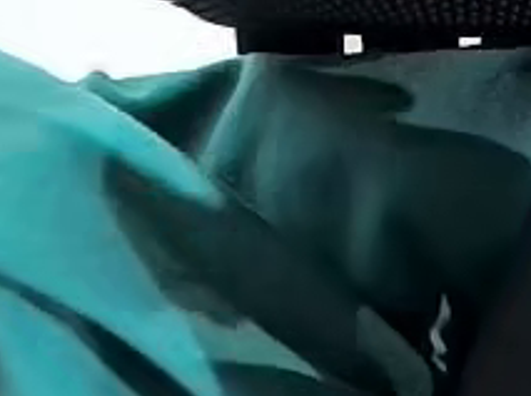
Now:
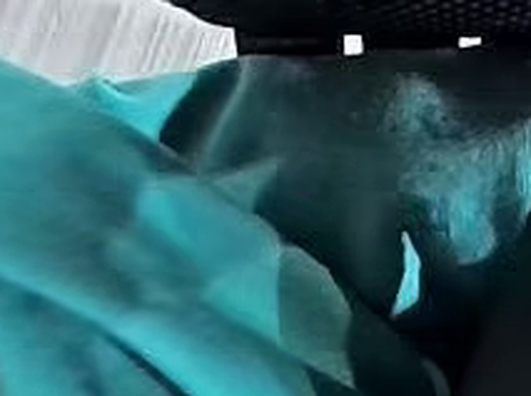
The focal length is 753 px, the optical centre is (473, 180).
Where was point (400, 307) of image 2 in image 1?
moved
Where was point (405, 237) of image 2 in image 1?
moved
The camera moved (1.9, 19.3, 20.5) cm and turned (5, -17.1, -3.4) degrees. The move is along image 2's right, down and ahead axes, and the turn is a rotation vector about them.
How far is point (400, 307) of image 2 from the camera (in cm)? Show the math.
Match in image 1: it moved, so can't triangulate
Depth: about 8.4 cm
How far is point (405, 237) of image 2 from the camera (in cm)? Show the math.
Match in image 1: it moved, so can't triangulate
Depth: about 8.4 cm
